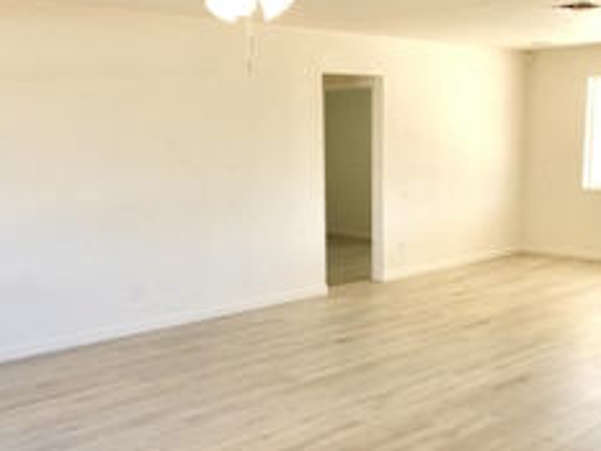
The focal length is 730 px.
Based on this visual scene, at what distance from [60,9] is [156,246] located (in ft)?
5.80

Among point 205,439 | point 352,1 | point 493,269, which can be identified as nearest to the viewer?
point 205,439

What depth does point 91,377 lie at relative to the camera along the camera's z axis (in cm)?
456

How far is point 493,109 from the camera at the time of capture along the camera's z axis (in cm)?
824

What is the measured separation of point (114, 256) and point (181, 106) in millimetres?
1252

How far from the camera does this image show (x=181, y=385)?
14.4ft

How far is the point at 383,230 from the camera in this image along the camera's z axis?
7251 millimetres

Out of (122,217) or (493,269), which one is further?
(493,269)

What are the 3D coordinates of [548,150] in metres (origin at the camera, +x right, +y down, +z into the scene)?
(2.88, -0.85, 8.45)

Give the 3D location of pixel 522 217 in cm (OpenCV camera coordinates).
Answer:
(269, -8, 876)

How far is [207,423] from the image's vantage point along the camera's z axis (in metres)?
3.78

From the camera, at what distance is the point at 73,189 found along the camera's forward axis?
518 cm

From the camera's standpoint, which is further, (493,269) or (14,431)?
(493,269)

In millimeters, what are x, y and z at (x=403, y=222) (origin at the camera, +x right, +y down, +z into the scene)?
(1060, -9, 7414)

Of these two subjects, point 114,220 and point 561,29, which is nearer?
point 114,220

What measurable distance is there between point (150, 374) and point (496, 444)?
7.27 feet

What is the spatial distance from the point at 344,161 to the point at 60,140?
18.5ft

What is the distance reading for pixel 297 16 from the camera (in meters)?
5.82

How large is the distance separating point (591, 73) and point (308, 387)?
215 inches

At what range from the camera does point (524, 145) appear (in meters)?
8.64

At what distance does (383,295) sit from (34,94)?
3405mm

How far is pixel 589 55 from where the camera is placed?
7944 mm

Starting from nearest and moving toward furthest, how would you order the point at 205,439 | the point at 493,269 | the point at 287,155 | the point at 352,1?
the point at 205,439
the point at 352,1
the point at 287,155
the point at 493,269
